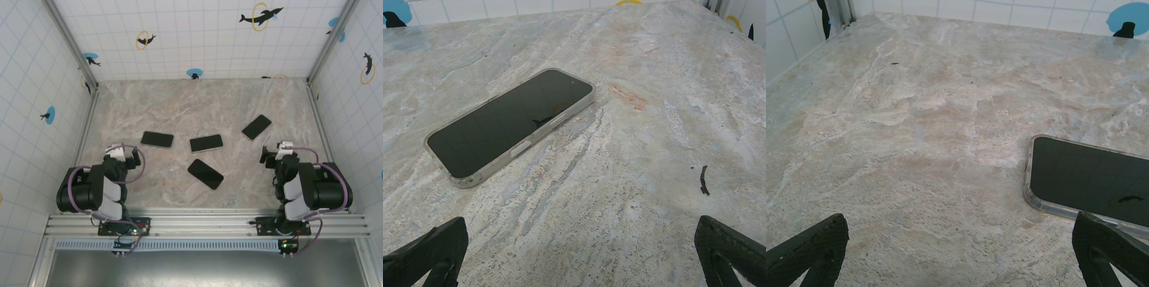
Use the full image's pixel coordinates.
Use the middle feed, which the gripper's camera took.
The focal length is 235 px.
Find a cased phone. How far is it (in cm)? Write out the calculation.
Location: (511, 123)
Endpoints: (440, 167), (581, 79)
Size in the image = √((581 - 440)² + (167 - 79)²) = 166 px
Physical size ≈ 14.9 cm
Distance = focal length · physical size / size in the image = 235 · 14.9 / 166 = 21.1 cm
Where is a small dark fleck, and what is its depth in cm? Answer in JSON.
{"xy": [704, 179], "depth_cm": 16.1}
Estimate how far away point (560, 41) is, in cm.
34.3
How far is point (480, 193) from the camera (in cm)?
16.6
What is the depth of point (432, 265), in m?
0.074
